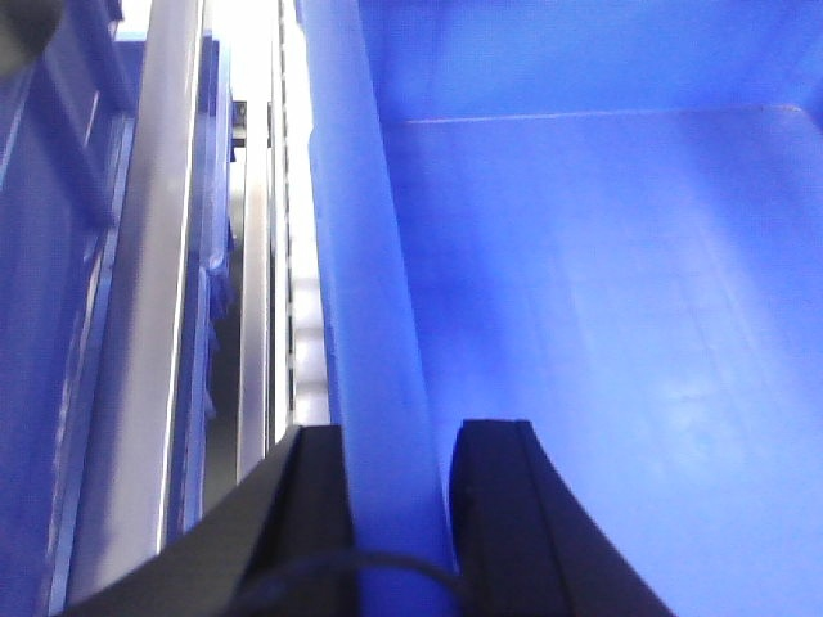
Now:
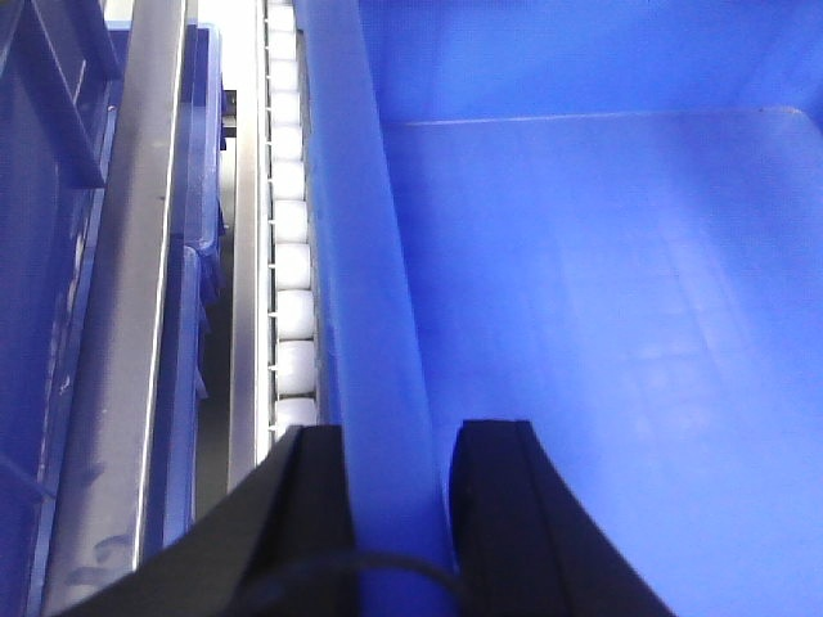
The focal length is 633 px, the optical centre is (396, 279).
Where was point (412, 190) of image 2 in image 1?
[413, 190]
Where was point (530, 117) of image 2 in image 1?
[530, 117]
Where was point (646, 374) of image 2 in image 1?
[646, 372]
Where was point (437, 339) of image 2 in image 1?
[439, 338]
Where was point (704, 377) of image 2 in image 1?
[703, 374]
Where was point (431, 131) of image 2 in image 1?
[432, 129]
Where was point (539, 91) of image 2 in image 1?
[539, 92]
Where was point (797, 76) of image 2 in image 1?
[796, 76]
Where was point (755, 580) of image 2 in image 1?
[754, 575]
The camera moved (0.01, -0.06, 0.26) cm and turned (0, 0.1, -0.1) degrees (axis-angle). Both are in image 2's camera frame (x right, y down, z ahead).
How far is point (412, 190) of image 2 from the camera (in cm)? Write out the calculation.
In image 1: (413, 190)
Lens distortion: small
Corrected for the turn = (413, 190) rotated by (0, -0.1, 0.1) degrees = (412, 190)
Disparity in x = 412 − 412 = 0 px, too small to triangulate
Depth by eye ≈ 35.2 cm
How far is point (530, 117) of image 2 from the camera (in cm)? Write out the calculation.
In image 1: (530, 117)
Lens distortion: small
Corrected for the turn = (530, 117) rotated by (0, -0.1, 0.1) degrees = (529, 117)
Disparity in x = 529 − 530 = -1 px, too small to triangulate
Depth by eye ≈ 37.6 cm
